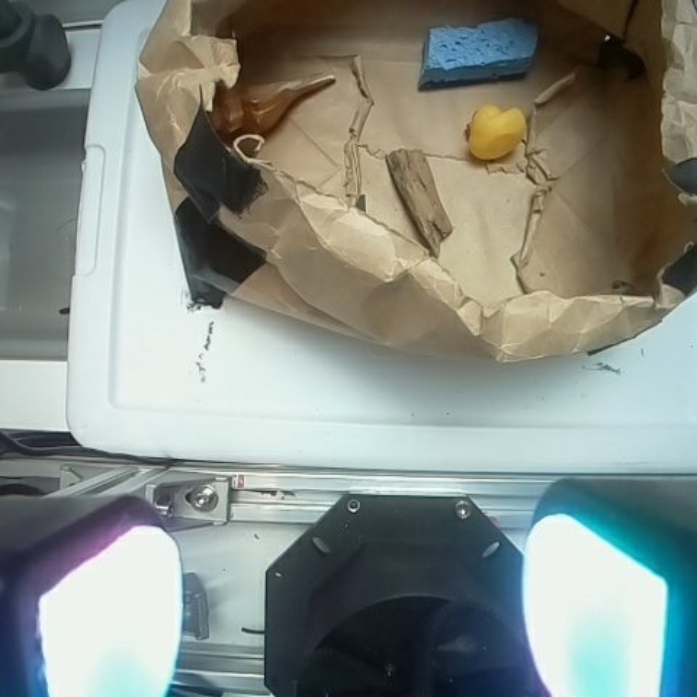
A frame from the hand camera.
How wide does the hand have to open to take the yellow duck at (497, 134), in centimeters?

approximately 3.3 cm

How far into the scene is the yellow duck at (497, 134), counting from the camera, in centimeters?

approximately 26.4 cm

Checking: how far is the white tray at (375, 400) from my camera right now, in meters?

approximately 0.279 m

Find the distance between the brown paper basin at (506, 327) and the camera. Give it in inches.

approximately 6.6 in

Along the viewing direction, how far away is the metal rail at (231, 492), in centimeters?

approximately 28.1 cm

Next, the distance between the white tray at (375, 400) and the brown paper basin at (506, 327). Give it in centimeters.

approximately 12.3 cm

